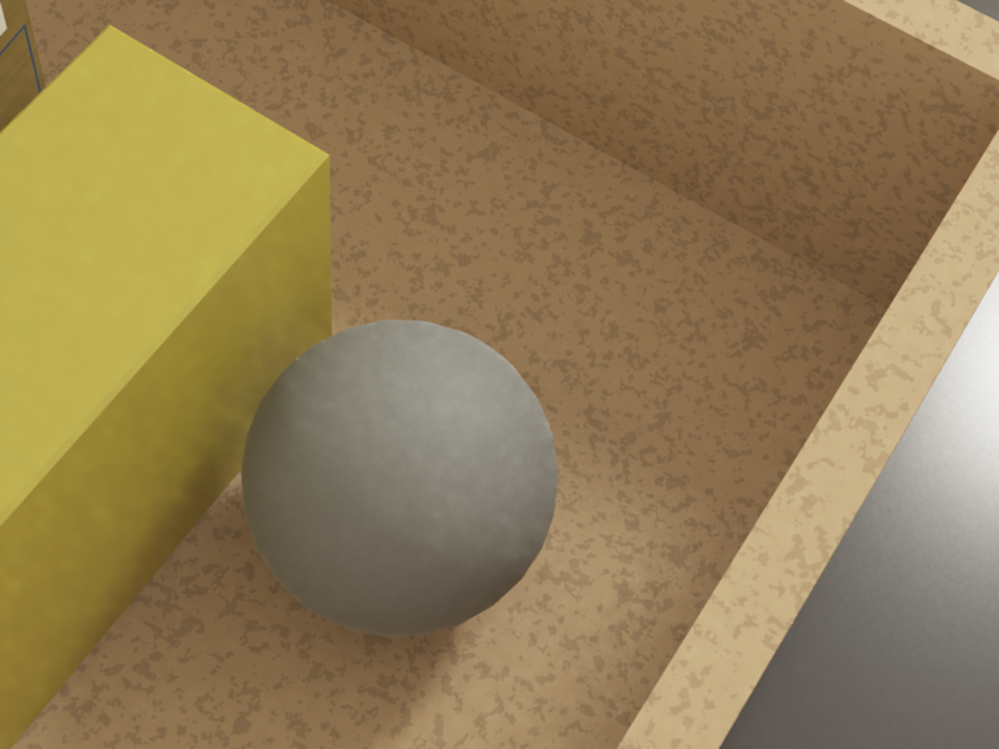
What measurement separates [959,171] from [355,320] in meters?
0.115

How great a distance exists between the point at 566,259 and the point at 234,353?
8.7 cm

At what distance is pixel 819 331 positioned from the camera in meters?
0.358

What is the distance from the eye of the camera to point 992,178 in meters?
0.290

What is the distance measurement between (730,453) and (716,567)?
0.077 feet

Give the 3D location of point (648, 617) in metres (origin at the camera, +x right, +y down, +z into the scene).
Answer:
(0.027, 0.043, 0.327)

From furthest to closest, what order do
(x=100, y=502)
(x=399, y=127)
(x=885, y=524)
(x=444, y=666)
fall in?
(x=399, y=127) > (x=885, y=524) > (x=444, y=666) > (x=100, y=502)

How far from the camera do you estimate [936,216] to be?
33.4 centimetres

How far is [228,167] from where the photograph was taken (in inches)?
11.25

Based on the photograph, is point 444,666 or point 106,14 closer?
point 444,666

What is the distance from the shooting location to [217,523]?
330mm

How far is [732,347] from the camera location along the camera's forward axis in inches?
13.98

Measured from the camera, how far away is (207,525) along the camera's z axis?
1.080ft

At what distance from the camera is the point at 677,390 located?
13.77 inches

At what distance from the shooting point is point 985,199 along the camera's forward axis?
0.288m

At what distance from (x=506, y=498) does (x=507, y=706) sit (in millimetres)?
48

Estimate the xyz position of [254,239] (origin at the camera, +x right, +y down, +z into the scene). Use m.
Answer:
(-0.037, -0.021, 0.281)

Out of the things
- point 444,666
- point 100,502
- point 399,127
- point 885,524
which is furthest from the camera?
point 399,127

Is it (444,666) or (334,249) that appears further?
(334,249)

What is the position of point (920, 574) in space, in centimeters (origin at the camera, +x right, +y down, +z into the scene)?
(7.8, 3.7, 33.9)

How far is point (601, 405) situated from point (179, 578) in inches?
3.33

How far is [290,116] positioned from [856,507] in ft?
0.537
